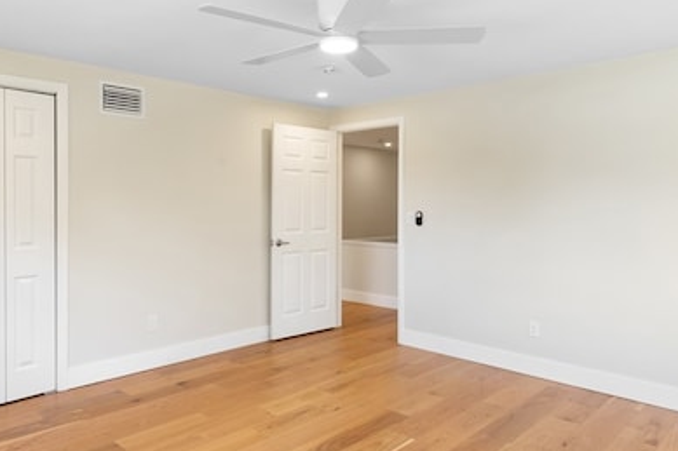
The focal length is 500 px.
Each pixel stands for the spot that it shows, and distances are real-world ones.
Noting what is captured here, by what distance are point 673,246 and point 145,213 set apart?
3.82 metres

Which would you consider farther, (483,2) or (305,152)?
(305,152)

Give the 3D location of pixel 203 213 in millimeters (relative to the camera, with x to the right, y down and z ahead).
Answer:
(-1219, -116, 4398)

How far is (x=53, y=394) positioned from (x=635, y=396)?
13.3 feet

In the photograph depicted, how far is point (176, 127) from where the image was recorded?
164 inches

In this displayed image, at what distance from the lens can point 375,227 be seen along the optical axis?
8.75 m

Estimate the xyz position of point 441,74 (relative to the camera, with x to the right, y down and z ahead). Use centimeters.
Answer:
(81, -121, 398)

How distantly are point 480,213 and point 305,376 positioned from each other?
2.00m

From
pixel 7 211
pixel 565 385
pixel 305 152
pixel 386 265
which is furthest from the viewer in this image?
pixel 386 265

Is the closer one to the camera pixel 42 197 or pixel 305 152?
pixel 42 197

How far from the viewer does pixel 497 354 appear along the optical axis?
4.35 meters

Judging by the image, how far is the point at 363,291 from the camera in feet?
22.7

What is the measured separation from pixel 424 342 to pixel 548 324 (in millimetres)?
1141

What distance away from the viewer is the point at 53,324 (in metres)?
3.53

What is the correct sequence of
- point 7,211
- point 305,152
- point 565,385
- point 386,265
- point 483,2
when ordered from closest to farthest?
1. point 483,2
2. point 7,211
3. point 565,385
4. point 305,152
5. point 386,265

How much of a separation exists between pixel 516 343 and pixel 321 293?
198 cm

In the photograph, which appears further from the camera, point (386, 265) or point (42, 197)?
point (386, 265)

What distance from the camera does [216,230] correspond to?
452 cm

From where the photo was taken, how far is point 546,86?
3.98 m

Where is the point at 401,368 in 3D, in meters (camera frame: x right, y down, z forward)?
(0.50, 1.16, 4.23)

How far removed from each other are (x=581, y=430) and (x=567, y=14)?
2411 mm

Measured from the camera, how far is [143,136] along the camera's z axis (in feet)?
12.9

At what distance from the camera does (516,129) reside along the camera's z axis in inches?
164
